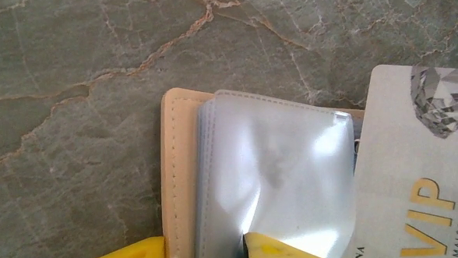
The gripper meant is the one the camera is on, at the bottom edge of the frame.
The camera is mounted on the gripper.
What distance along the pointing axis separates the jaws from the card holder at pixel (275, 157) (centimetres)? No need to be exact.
2 centimeters.
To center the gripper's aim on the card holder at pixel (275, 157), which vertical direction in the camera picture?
Up.
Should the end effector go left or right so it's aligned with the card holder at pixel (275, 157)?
Right.
